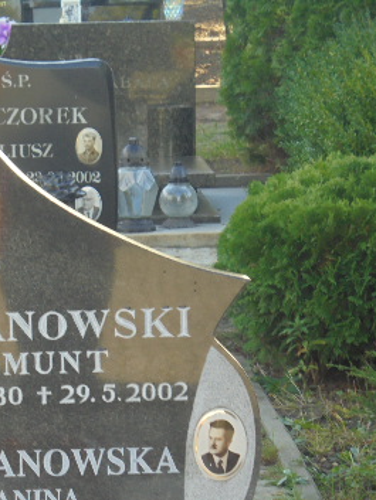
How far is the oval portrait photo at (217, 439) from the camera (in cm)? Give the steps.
Opposite edges: (221, 407), (221, 480)
Actual span ≈ 12.1 cm
Span in pixels = 480 − 407 = 73 px
Focal length ≈ 2460 px
Distance from the camera = focal length × actual span / span in pixels = 2460 × 12.1 / 73 = 407.8 cm
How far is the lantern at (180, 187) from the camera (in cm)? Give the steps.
Opposite edges: (178, 162), (178, 219)
Actual span ≈ 19.9 cm
Span in pixels = 219 − 162 = 57 px
Distance from the camera = focal length × actual span / span in pixels = 2460 × 19.9 / 57 = 858.8 cm
